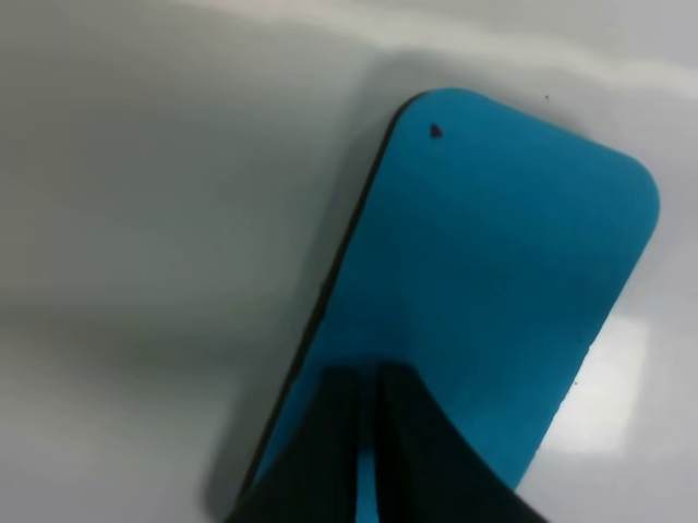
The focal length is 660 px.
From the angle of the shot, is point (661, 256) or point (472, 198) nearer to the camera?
point (472, 198)

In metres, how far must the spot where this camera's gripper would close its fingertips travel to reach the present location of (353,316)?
0.021

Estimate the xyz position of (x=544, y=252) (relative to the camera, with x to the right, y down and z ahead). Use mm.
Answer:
(33, -2, 113)

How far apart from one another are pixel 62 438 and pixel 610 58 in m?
0.122

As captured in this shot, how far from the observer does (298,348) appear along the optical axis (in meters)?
0.127

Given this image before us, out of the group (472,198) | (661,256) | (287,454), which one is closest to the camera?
(287,454)

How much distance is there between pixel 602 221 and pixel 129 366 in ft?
0.291

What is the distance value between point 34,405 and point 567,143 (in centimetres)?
10.6

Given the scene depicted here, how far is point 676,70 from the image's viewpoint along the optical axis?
0.400ft

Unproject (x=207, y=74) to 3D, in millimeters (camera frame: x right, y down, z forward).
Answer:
(-25, -33, 117)

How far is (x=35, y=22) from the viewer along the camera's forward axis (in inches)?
4.39

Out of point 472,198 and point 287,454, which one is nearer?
point 287,454

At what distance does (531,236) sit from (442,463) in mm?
45

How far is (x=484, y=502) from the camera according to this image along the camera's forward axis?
3.02 inches

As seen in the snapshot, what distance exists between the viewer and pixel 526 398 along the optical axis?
4.67 inches

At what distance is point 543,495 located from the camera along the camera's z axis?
140 mm

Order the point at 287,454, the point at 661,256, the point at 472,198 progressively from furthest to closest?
the point at 661,256, the point at 472,198, the point at 287,454

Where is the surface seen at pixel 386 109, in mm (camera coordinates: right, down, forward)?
(6, -28, 120)

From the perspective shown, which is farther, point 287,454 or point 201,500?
point 201,500

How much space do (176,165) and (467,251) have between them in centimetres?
5.4

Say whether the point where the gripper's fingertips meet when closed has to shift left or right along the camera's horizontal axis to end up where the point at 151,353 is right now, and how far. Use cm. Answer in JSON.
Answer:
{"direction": "left", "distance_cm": 4.0}

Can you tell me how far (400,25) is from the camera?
0.116 meters

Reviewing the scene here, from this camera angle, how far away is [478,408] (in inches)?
4.65

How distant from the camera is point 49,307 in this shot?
0.398 feet

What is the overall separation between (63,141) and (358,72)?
0.053 meters

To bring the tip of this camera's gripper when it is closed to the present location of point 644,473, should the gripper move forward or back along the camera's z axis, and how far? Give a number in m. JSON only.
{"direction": "forward", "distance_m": 0.023}

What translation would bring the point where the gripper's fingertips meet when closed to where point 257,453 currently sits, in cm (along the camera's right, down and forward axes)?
(-2.0, 0.7, 0.9)
